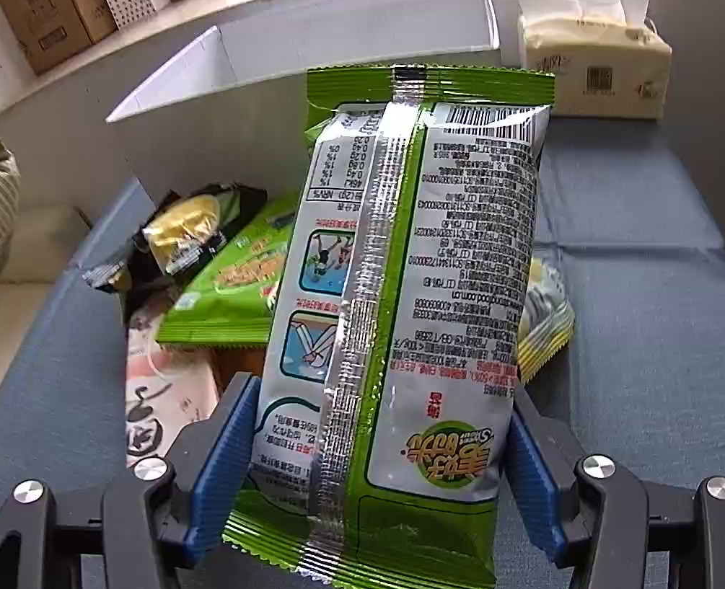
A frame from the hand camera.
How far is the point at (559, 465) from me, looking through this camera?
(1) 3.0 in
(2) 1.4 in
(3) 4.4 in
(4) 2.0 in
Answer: 1
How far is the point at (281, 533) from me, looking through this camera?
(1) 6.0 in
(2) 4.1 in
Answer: 2
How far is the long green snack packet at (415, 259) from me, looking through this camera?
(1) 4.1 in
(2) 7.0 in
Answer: 1
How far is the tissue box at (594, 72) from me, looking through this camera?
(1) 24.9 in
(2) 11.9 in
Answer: 2
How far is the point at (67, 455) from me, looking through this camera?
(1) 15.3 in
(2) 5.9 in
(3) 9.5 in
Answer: 3
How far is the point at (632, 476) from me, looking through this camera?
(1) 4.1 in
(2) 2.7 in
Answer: 2
